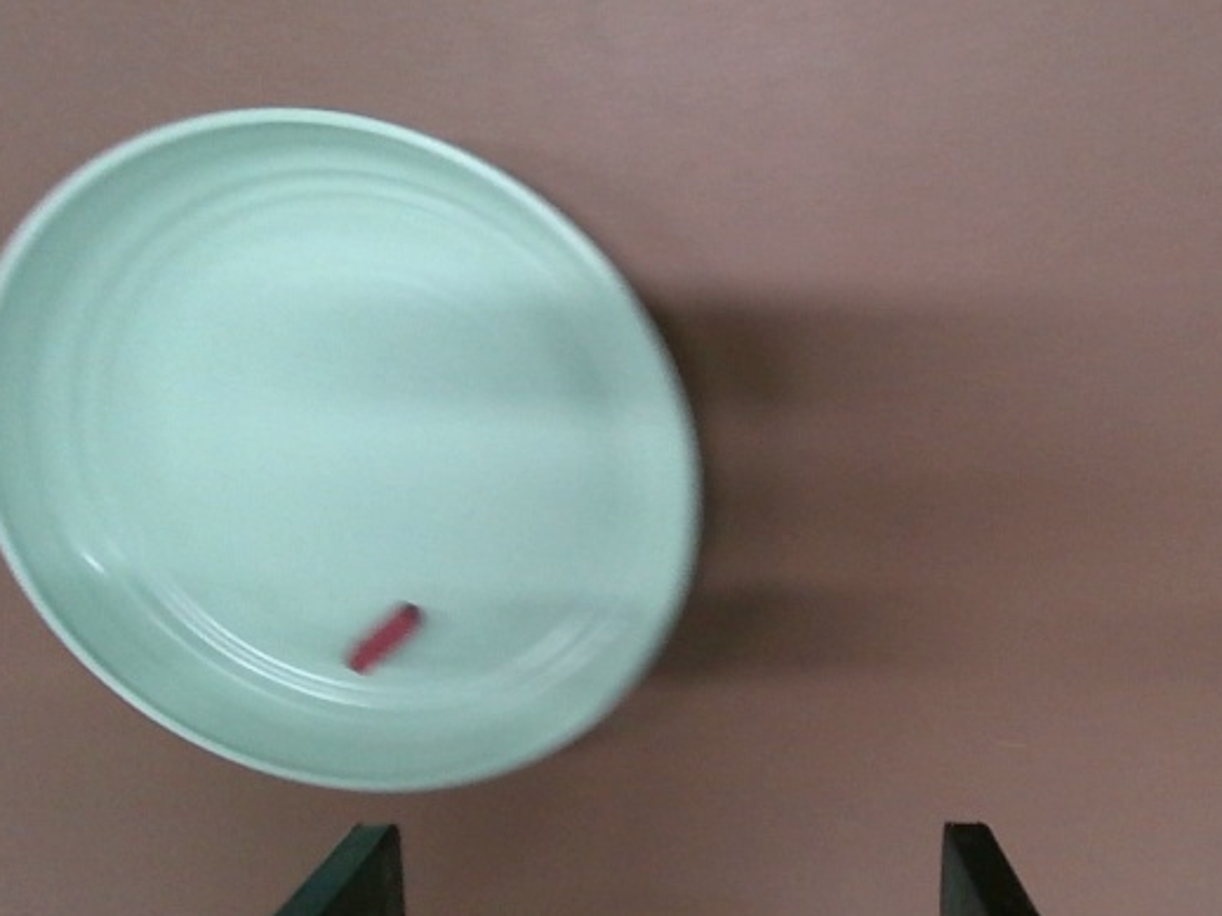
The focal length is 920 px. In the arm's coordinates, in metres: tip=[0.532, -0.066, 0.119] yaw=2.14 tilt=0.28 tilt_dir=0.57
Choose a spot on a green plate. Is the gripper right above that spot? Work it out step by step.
Green plate: pixel (309, 380)
Going straight down, the gripper lands at: (697, 545)
Error right in the image ≈ -0.110 m
Error up in the image ≈ 0.057 m
Image right, in the arm's axes = (cos(yaw), sin(yaw)) = (cos(2.14), sin(2.14)) = (-0.539, 0.842)
Image up, in the arm's axes = (-sin(yaw), cos(yaw)) = (-0.842, -0.539)
Move = error right × image right + error up × image up = -0.110 × (-0.539, 0.842) + 0.057 × (-0.842, -0.539) = (0.011, -0.123) m
Goal = tip + move = (0.532, -0.066) + (0.011, -0.123) = (0.543, -0.189) m
Distance to move = √(0.011² + (-0.123)²) = 0.123 m
Lined up (within 0.02 m)? 0.123 ≥ 0.02, so no
